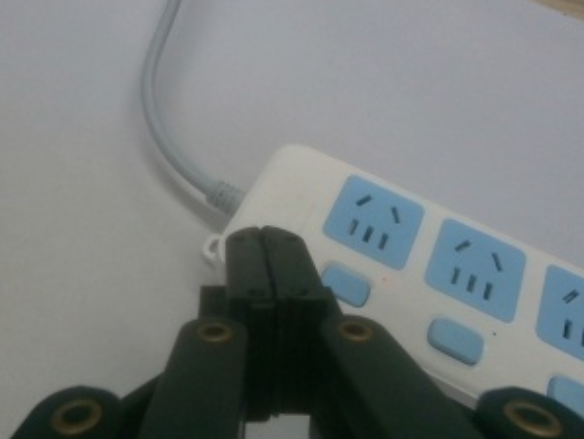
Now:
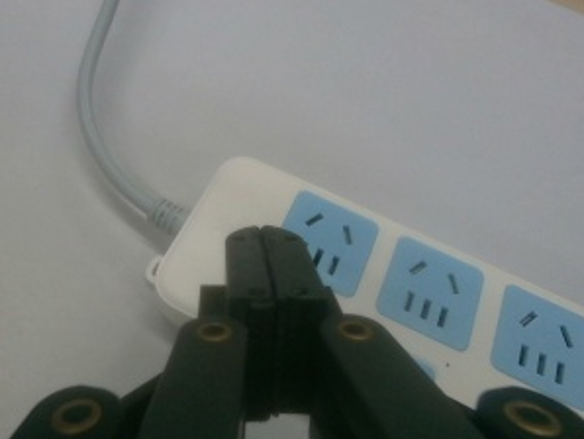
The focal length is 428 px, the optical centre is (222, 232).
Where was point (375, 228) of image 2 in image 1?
[421, 210]
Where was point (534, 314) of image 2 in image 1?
[576, 292]
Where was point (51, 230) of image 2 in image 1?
[115, 209]
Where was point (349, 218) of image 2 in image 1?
[397, 200]
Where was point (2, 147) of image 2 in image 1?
[70, 136]
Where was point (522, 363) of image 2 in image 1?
[566, 336]
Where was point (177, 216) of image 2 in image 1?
[235, 196]
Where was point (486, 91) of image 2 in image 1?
[519, 97]
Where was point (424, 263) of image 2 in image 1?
[468, 243]
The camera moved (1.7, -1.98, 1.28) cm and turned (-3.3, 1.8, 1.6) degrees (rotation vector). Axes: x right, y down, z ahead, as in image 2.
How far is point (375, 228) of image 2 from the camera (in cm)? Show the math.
In image 1: (421, 210)
Lens distortion: small
Without the rotation = (421, 210) rotated by (3.3, -1.8, -1.6) degrees = (405, 180)
Disparity in y = 180 - 228 = -48 px
Pixels from centre = 180 - 232 = -52 px
Depth = (focal length * move down - pixels from centre * move ahead) / disparity = (428 * (-1.98) - (-52) * 1.28) / (-48) = (-847.44 - (-66.56)) / (-48) = -780.88 / (-48) = 16.3 cm
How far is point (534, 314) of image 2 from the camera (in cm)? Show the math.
In image 1: (576, 292)
Lens distortion: small
Without the rotation = (576, 292) rotated by (3.3, -1.8, -1.6) degrees = (553, 256)
Disparity in y = 256 - 314 = -58 px
Pixels from centre = 256 - 232 = 24 px
Depth = (focal length * move down - pixels from centre * move ahead) / disparity = (428 * (-1.98) - 24 * 1.28) / (-58) = (-847.44 - 30.72) / (-58) = -878.16 / (-58) = 15.1 cm
